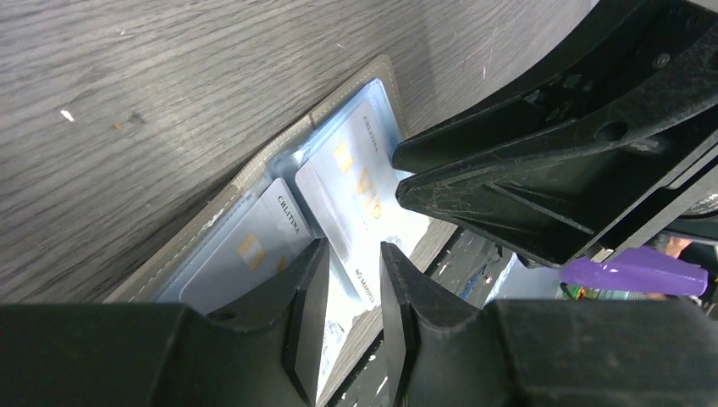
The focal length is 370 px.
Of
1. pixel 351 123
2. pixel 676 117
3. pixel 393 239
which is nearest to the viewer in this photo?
pixel 676 117

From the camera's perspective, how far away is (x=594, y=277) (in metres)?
0.659

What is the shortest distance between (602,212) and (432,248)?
4.83 inches

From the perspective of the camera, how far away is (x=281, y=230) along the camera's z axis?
13.4 cm

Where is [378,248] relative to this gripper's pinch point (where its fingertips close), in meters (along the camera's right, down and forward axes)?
(0.013, 0.003, 0.031)

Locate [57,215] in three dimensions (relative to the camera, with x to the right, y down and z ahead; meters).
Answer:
(-0.074, 0.003, 0.089)

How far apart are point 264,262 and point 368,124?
73mm

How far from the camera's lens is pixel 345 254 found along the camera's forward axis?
16.2cm

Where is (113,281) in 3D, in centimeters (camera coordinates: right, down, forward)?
(-6.9, 2.1, 10.2)

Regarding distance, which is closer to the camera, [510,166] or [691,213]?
[510,166]

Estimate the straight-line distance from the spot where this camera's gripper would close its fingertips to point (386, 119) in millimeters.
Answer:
63

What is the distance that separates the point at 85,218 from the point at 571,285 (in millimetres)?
827

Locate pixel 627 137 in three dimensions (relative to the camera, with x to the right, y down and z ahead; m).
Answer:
(0.089, -0.022, 0.120)

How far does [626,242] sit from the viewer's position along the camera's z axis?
15.3 cm

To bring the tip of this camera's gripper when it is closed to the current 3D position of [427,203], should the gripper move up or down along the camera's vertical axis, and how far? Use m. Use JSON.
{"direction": "up", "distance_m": 0.019}

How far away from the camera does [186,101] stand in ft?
0.353

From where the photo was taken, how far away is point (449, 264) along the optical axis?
282mm

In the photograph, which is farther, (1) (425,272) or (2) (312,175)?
(1) (425,272)

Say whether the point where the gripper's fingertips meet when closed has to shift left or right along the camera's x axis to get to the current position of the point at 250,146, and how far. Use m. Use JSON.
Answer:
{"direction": "left", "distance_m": 0.035}

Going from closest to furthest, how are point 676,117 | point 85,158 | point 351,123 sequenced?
1. point 85,158
2. point 676,117
3. point 351,123

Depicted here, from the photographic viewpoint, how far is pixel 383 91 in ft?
0.539

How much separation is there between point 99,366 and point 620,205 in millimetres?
162

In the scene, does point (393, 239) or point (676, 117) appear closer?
point (676, 117)

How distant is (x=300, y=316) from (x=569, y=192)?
124 mm

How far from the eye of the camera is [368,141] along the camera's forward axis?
0.162 m

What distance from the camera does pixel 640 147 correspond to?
126 millimetres
